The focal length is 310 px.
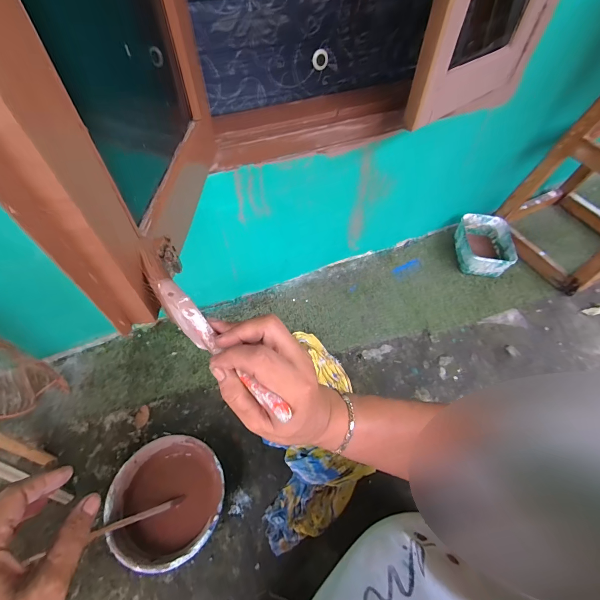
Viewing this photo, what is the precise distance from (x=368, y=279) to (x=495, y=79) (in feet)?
1.90

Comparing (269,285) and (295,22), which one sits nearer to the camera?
(295,22)

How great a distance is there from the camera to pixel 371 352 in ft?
2.69

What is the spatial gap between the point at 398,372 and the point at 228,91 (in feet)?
2.59

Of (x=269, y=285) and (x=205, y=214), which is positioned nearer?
(x=205, y=214)

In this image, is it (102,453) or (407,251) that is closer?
(102,453)

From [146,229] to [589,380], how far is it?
111.1cm

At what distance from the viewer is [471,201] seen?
3.605ft

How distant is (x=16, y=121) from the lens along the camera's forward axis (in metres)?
0.17

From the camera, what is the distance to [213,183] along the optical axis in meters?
0.61

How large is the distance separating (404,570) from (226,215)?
25.11 inches

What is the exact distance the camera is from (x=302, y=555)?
23.18 inches

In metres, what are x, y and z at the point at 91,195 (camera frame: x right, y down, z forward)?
(-0.153, -0.076, 0.225)

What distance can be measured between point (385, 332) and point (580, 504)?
2.697 ft

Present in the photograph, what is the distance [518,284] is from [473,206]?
0.33 m

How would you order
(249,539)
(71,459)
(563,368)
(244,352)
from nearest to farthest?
1. (244,352)
2. (249,539)
3. (71,459)
4. (563,368)

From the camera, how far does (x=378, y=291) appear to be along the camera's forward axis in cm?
92.5

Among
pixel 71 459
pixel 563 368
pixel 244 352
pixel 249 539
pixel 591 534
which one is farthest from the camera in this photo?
pixel 591 534

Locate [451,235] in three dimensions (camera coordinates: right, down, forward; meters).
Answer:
(0.536, -0.228, 1.088)

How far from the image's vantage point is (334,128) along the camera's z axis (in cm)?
63.2

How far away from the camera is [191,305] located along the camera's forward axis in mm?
271

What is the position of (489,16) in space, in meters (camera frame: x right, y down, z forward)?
(0.419, -0.625, 0.681)

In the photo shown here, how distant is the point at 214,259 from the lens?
2.468 feet
